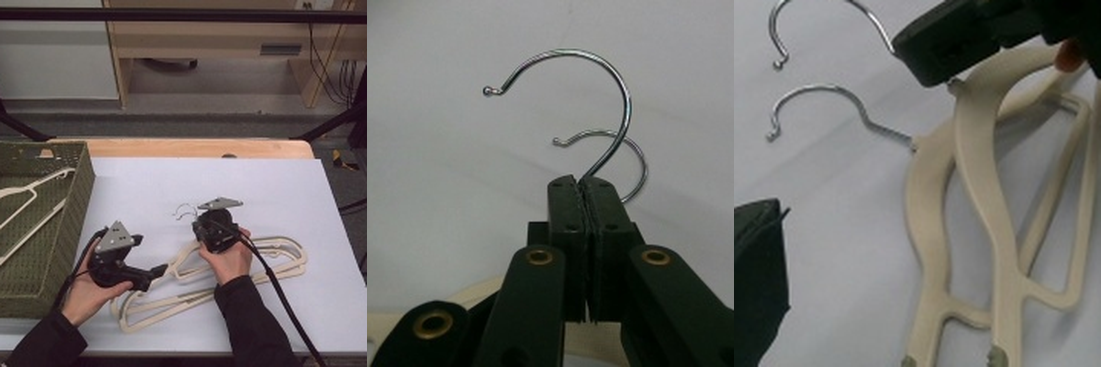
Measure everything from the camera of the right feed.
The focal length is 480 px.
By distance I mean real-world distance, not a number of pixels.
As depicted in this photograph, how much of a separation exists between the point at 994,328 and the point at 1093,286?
4.9 cm

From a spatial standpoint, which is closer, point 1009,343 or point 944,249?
point 1009,343

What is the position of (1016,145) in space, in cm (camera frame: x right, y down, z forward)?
(5.2, -2.0, 25.2)

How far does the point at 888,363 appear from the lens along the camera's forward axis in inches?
6.81

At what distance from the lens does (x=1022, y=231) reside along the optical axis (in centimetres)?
21.5

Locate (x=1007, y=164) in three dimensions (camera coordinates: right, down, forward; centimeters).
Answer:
(4.6, -1.0, 24.3)

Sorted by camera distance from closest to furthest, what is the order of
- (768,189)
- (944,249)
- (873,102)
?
(944,249) < (768,189) < (873,102)

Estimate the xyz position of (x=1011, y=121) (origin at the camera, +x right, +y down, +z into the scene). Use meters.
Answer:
(0.052, -0.034, 0.264)

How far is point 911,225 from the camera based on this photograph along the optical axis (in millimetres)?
210

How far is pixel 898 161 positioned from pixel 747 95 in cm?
9.4

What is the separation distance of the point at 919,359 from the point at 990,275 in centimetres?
4.8

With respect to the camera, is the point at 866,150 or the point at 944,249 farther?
the point at 866,150

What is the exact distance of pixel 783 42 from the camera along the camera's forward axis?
29.8 cm

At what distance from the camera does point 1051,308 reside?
0.19 m

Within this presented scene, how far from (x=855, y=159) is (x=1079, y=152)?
0.12m

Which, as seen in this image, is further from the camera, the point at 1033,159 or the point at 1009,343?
the point at 1033,159

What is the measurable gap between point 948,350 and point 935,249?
0.04 meters

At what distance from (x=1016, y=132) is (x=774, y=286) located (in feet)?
0.63

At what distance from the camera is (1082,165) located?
0.24 meters

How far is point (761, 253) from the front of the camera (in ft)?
0.28

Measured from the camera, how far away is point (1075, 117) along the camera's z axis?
26.5 cm

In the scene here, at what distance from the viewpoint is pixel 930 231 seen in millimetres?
208

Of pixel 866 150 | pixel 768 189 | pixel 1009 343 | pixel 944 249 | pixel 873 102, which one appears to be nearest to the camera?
pixel 1009 343
